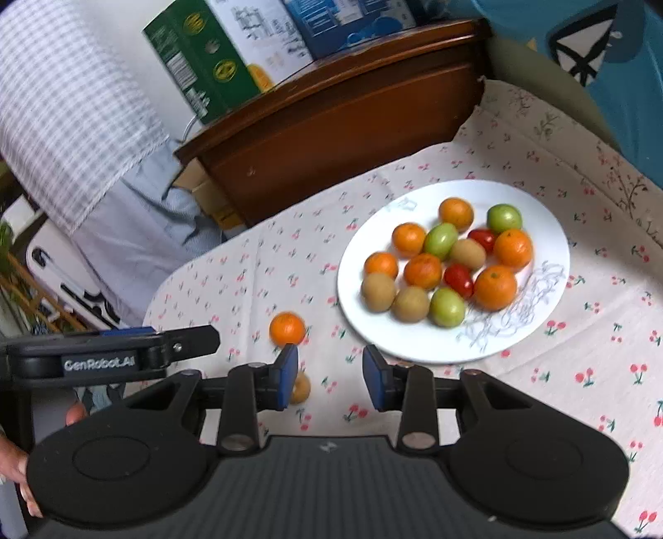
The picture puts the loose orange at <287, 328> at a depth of 259mm.
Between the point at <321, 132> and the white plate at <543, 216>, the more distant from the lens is the point at <321, 132>.
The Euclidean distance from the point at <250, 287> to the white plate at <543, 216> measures 321mm.
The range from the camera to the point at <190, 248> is 671mm.
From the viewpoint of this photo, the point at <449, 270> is 224mm away.
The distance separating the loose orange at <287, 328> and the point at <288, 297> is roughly 63mm.
